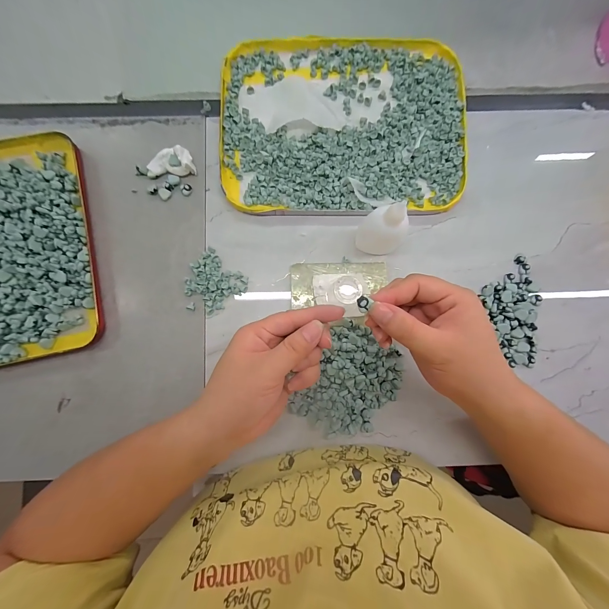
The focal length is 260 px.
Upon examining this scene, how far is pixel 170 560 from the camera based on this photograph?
197mm

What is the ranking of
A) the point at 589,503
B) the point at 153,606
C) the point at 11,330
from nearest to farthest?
the point at 153,606 → the point at 589,503 → the point at 11,330

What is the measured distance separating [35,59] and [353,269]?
0.763 m

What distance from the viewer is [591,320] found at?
0.956ft

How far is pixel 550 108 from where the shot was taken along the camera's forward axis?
321mm

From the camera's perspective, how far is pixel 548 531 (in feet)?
0.722

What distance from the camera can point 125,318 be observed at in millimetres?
289

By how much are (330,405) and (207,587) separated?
15.7 cm

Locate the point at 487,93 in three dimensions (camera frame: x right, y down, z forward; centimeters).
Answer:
(22.2, -25.6, 32.1)

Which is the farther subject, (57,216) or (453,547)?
(57,216)

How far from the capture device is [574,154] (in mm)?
309

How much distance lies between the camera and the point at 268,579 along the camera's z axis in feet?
0.593

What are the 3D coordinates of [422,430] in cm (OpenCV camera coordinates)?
(12.6, 13.5, 28.3)

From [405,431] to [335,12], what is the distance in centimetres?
85.4

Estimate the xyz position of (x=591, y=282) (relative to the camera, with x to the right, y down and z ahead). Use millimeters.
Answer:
(320, -25, 294)

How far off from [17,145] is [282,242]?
1.016ft

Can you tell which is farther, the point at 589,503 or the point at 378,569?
the point at 589,503

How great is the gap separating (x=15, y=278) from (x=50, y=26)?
1.947ft

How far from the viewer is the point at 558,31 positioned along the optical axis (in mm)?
326

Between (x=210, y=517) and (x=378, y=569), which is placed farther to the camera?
(x=210, y=517)

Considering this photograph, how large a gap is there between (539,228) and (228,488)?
0.428 metres

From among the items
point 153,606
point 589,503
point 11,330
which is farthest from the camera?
point 11,330

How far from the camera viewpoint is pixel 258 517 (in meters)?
0.205
